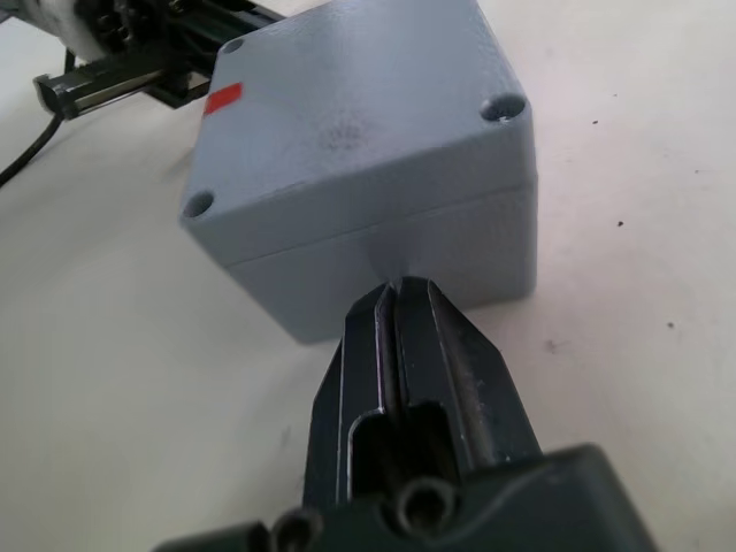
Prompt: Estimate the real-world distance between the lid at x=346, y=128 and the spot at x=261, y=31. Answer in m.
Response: 0.062 metres

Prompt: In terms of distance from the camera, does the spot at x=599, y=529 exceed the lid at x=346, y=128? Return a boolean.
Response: false

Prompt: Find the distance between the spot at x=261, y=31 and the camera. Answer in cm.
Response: 12.4 centimetres

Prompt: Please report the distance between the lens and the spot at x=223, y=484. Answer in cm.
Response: 10.7 centimetres

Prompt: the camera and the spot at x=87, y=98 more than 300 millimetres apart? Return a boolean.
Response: false

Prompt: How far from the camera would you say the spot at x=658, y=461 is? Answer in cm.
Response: 9.2 centimetres

